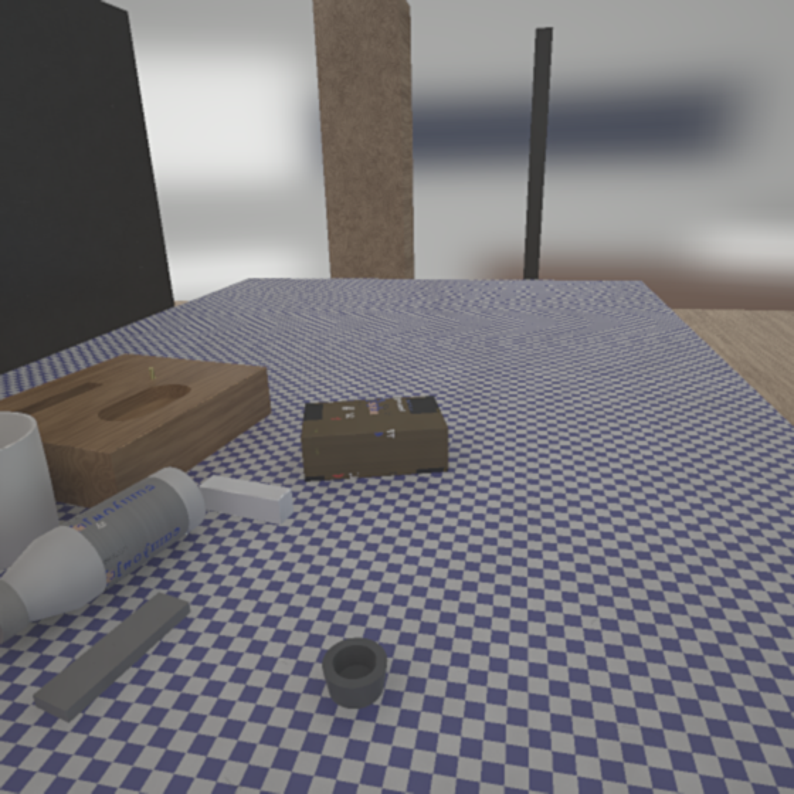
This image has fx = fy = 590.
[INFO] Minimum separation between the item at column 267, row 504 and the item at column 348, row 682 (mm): 136
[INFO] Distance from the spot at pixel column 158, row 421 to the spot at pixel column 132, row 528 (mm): 131
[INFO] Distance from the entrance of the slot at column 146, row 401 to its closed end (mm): 13
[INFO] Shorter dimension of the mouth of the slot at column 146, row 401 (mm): 46
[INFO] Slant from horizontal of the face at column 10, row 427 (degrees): 90
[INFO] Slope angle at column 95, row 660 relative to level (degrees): 0
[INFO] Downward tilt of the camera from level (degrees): 21
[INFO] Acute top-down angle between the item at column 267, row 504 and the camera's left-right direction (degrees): 20
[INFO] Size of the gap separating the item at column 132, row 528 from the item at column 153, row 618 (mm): 26
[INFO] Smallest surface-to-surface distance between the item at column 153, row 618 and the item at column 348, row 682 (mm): 95
